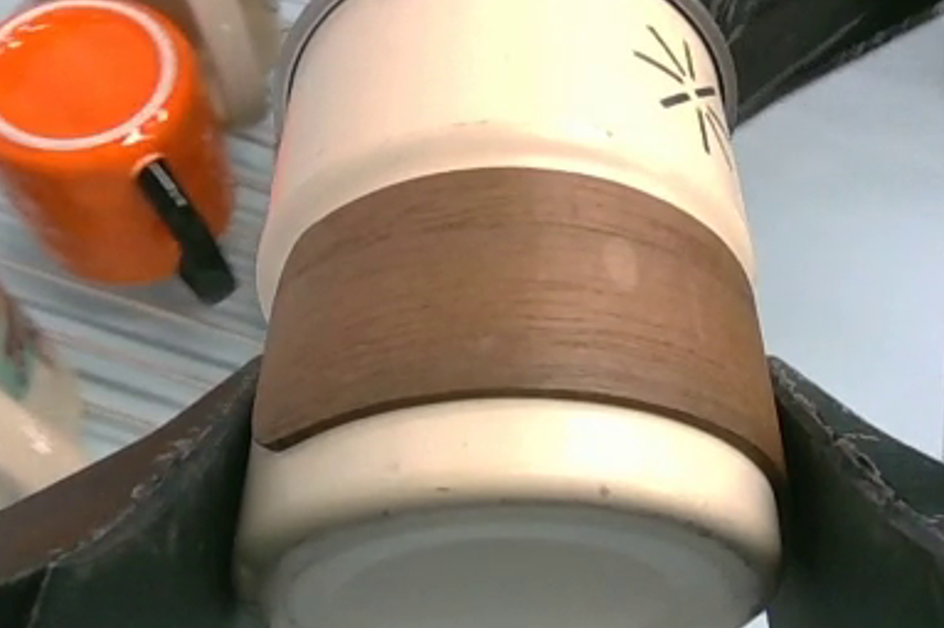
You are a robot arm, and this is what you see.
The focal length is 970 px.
(1) For the slowest grab of the orange mug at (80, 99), should the gripper parked at the right or left edge of the picture be used?
Solution: right
(2) In the picture, is moving to the orange mug from the centre a move away from or towards the right edge?
Solution: away from
